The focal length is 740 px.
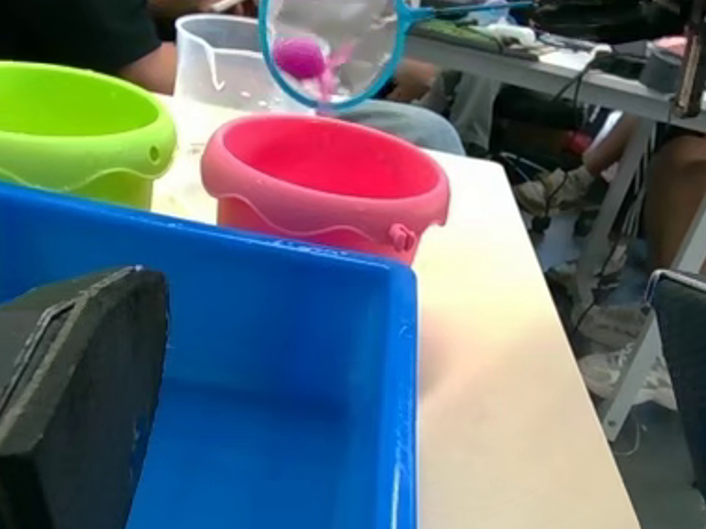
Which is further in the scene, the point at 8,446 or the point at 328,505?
the point at 328,505

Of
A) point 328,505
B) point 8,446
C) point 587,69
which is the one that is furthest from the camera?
point 587,69

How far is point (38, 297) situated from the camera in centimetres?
7.6

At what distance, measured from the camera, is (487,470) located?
0.300 m

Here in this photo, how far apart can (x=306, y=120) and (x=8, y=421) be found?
324 millimetres

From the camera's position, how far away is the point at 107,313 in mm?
74

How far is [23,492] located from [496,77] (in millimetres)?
1134

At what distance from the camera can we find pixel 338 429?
281 millimetres

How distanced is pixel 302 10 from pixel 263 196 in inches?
5.40

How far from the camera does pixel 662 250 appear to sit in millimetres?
1473

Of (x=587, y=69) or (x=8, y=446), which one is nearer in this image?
(x=8, y=446)

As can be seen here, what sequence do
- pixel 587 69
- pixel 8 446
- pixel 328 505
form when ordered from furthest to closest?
pixel 587 69 > pixel 328 505 > pixel 8 446

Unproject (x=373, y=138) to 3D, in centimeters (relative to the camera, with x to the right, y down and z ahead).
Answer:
(1.0, -6.1, 36.6)

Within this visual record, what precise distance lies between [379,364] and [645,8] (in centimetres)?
22.1

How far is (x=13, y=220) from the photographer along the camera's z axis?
0.276 metres

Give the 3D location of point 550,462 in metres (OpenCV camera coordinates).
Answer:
(0.086, 0.087, 0.313)

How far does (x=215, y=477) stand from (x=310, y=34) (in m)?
0.243

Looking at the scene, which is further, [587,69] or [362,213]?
[587,69]

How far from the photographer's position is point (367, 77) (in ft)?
1.267

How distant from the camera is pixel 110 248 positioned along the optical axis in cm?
27.8

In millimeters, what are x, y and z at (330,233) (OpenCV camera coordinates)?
(-9, -12, 297)

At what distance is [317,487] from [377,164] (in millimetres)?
175

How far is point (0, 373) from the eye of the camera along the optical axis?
0.063 metres
